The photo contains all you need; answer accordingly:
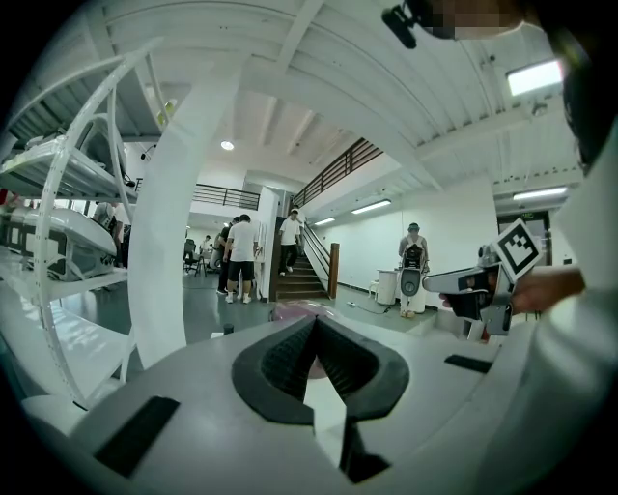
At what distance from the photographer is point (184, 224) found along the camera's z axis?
2.215 feet

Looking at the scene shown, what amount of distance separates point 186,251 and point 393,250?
6180 mm

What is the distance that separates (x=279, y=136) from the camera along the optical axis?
569.3cm

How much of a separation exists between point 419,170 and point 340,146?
514.0cm

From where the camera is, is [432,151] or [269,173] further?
[269,173]

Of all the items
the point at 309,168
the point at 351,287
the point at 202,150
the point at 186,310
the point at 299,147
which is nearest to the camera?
the point at 202,150

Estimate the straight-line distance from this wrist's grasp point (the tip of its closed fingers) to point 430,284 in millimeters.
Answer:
217

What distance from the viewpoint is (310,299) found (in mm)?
3037

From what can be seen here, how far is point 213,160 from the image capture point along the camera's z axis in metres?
5.42

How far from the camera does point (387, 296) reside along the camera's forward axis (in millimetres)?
2798

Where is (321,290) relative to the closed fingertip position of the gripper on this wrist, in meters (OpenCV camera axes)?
(0.188, 1.009, 3.200)

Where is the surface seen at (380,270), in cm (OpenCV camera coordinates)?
(147.4, 54.3, 295.6)

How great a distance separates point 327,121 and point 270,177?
388.0cm

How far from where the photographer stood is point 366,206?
3.43 meters

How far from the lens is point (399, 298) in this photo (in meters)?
2.89

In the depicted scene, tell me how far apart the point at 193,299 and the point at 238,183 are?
224.74 inches

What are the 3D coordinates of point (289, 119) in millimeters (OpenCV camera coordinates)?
(-941, -5046, 4732)

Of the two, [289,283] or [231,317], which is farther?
[289,283]

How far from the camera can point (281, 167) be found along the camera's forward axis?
267.88 inches

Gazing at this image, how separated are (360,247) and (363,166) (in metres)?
2.37

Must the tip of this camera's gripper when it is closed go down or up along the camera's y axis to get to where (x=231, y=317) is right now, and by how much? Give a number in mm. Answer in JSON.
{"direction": "down", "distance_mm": 987}

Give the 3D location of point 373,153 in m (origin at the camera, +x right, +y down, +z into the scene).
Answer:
(1.277, -1.942, 2.649)

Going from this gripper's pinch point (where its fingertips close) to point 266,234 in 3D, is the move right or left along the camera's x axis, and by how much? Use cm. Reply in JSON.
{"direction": "left", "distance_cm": 94.6}

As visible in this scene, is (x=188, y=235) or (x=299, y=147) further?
(x=299, y=147)

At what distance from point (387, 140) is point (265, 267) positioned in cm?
274.3

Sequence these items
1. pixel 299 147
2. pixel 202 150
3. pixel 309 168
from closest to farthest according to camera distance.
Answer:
pixel 202 150 → pixel 299 147 → pixel 309 168

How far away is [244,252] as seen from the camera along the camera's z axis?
236.8cm
